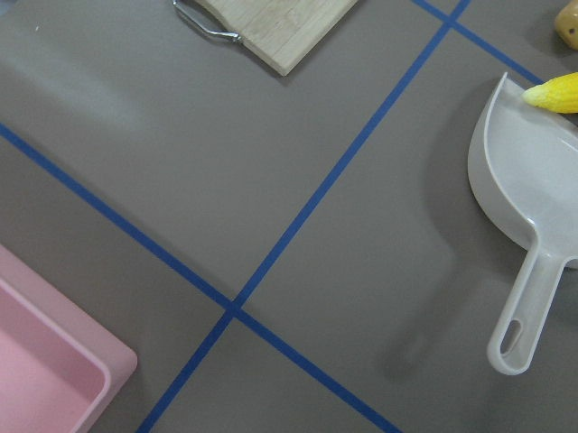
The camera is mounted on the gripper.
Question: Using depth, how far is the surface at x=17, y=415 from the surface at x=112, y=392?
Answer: 11.7 cm.

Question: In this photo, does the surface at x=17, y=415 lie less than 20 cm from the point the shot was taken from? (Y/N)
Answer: N.

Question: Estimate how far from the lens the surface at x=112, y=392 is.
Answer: 34.5 cm.

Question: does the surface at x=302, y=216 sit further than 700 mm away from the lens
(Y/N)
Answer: N.

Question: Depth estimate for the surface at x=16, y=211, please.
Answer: 42.0 cm.

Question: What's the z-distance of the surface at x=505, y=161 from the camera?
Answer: 45.4 cm.

